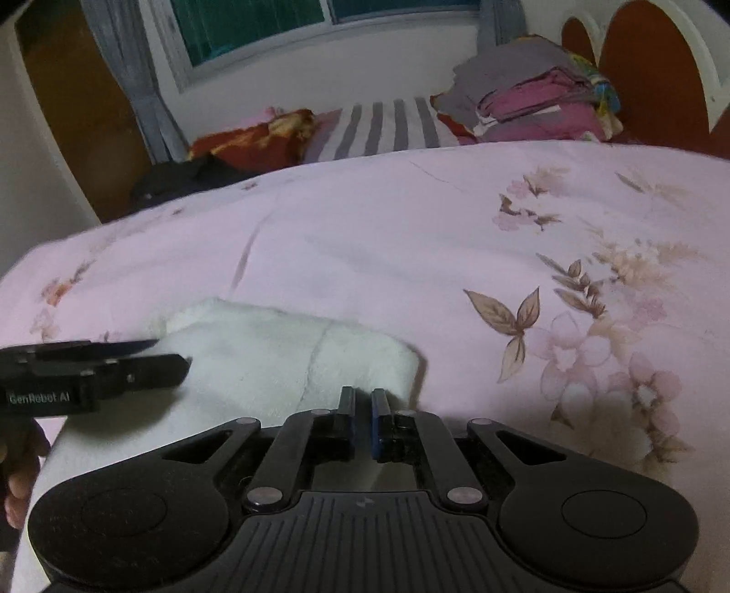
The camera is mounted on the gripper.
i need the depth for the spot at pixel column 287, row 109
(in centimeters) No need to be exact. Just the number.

155

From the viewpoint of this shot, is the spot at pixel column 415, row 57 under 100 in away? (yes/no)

yes

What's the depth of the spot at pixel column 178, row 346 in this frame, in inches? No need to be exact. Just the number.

7

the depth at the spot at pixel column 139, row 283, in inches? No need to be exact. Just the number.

12

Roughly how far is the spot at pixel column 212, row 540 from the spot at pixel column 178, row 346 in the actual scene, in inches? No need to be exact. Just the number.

7

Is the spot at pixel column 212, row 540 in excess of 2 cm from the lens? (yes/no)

yes

